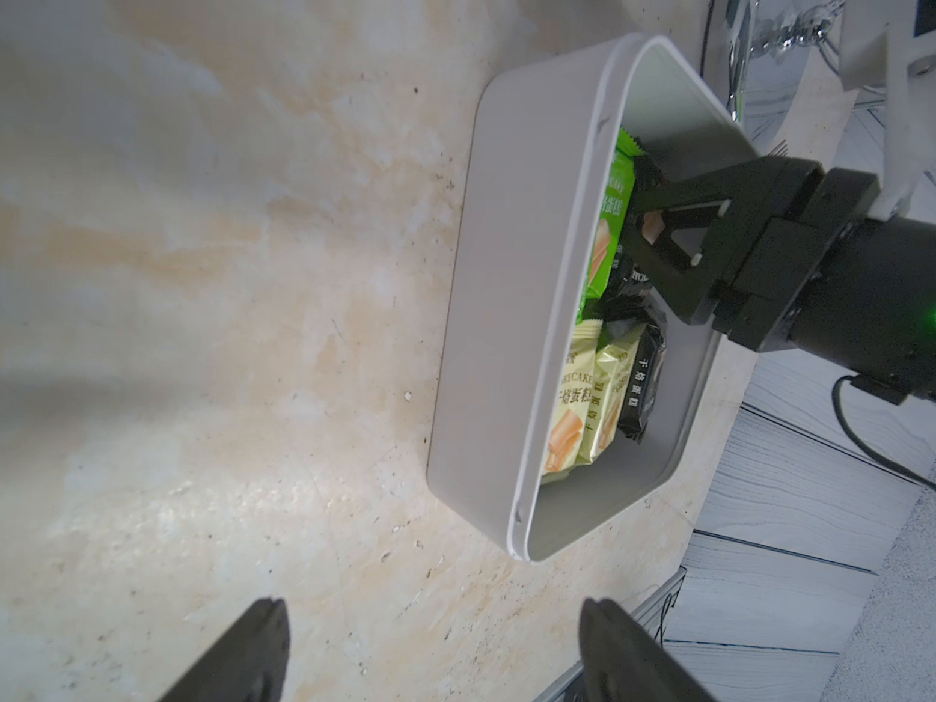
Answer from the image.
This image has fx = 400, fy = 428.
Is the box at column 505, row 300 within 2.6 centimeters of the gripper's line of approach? No.
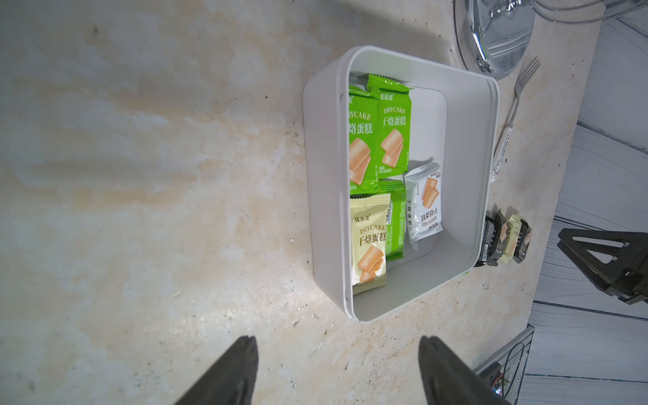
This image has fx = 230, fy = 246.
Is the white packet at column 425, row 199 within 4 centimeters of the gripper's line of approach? No.
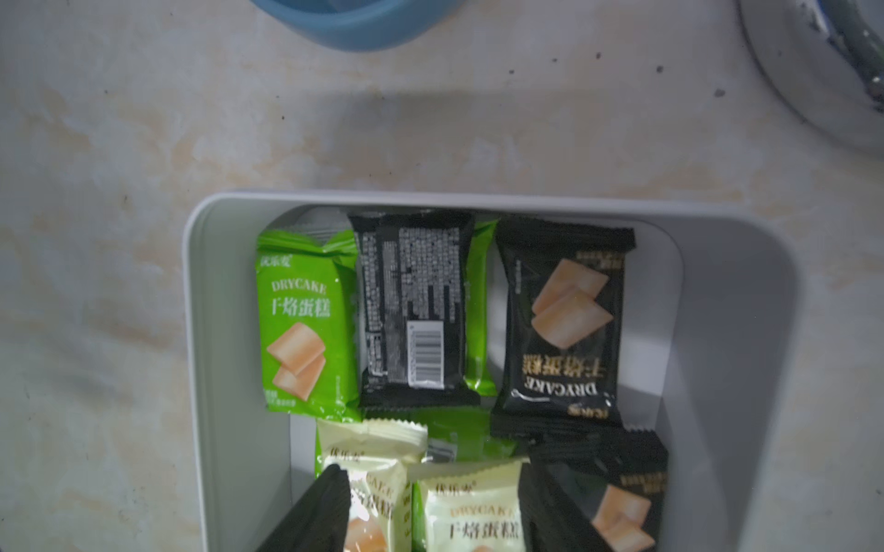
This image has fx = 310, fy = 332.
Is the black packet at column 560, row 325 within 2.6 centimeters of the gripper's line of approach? No.
